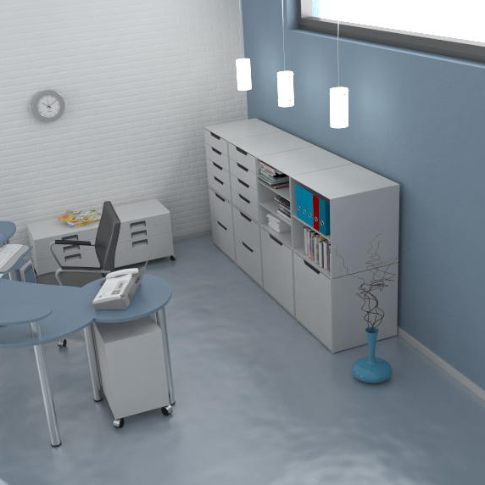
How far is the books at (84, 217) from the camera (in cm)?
672.2
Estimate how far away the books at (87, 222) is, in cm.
674.4
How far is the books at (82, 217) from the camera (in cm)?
671.1
